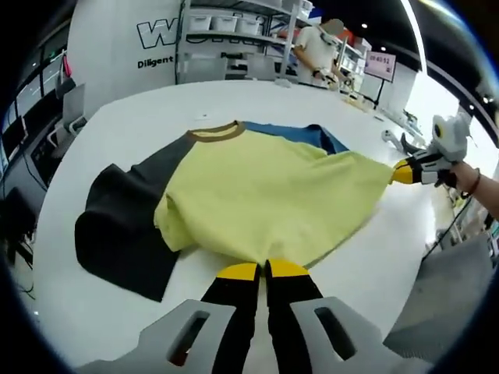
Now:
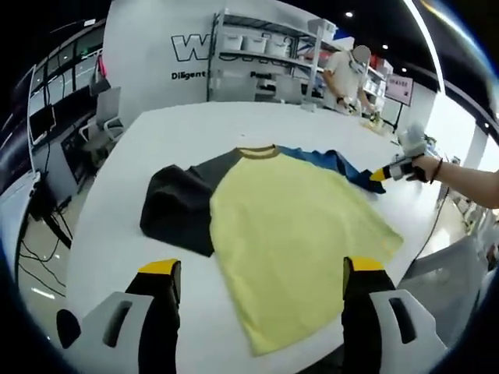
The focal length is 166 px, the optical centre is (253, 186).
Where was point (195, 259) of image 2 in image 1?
[140, 303]
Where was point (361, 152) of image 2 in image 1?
[344, 126]
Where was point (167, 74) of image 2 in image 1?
[133, 63]
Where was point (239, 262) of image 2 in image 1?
hidden
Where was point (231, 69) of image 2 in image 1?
[199, 52]
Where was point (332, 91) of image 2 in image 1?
[306, 65]
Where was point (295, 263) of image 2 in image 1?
hidden
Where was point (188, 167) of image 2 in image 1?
[129, 168]
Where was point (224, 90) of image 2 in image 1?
[193, 73]
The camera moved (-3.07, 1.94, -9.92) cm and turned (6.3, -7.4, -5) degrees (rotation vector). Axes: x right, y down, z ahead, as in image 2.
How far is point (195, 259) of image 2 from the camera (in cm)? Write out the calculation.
In image 1: (140, 303)
Lens distortion: too large to triangulate
Depth by eye ≈ 20.9 cm
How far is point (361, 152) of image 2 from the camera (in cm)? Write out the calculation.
In image 1: (344, 126)
Lens distortion: too large to triangulate
Depth by eye ≈ 60.3 cm
